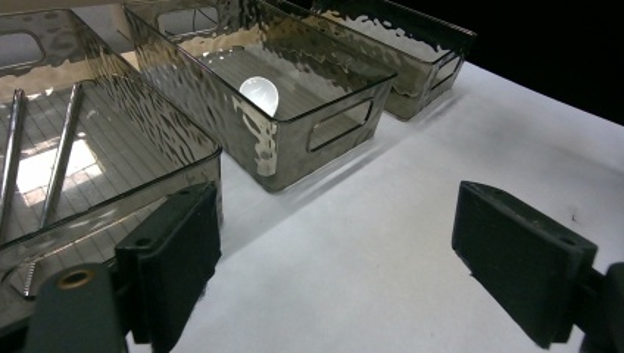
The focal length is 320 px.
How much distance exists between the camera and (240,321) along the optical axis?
19.8cm

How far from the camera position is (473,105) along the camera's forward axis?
443 mm

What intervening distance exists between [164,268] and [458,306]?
0.728 ft

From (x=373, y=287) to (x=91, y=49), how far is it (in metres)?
0.34

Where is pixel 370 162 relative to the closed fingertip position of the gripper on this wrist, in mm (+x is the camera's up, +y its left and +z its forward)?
(22, -49, 210)

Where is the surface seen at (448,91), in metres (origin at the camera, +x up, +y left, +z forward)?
(0.123, -0.197, 0.461)

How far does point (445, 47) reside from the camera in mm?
456

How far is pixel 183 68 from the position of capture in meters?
0.29

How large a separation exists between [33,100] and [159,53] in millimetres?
134

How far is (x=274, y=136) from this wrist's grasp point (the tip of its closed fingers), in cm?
12.8

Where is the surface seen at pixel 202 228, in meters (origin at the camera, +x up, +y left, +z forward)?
(-0.014, 0.029, 0.084)

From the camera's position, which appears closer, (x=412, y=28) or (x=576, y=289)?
(x=576, y=289)

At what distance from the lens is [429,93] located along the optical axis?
1.270ft

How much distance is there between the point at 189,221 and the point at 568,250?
0.08 meters

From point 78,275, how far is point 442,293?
0.753 ft

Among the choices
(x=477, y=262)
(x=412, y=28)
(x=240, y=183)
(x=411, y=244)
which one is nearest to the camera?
(x=477, y=262)

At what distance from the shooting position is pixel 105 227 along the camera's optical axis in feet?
0.53

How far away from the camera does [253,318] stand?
0.657ft

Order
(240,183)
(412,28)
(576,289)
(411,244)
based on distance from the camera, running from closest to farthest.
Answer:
(576,289)
(411,244)
(240,183)
(412,28)

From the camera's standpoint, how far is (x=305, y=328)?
0.20m

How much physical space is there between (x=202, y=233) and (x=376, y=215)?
21.0 cm

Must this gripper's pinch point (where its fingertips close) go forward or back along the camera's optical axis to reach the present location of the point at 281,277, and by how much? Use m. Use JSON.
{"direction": "forward", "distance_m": 0.110}

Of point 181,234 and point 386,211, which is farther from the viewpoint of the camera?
point 386,211

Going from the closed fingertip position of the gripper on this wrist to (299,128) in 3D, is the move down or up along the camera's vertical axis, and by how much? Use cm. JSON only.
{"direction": "up", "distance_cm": 4.3}

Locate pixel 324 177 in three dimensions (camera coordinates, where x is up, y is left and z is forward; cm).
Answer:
(0.0, -1.2, 30.0)

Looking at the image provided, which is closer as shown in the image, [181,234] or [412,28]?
[181,234]

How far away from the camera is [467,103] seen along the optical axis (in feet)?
1.45
